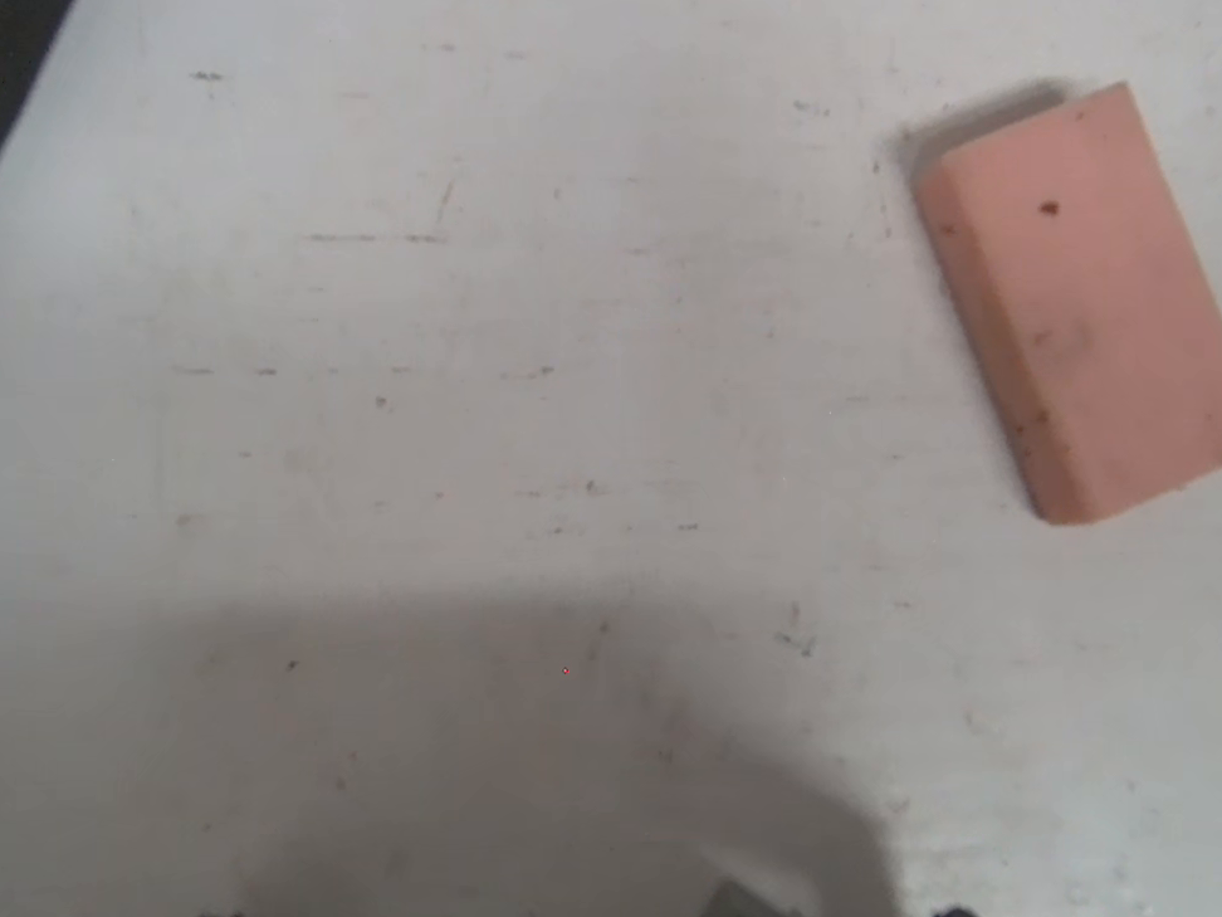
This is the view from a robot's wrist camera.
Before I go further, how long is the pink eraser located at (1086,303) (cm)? I'd guess 4.3 centimetres.
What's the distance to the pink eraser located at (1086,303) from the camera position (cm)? The pink eraser located at (1086,303) sits about 9.7 centimetres away.
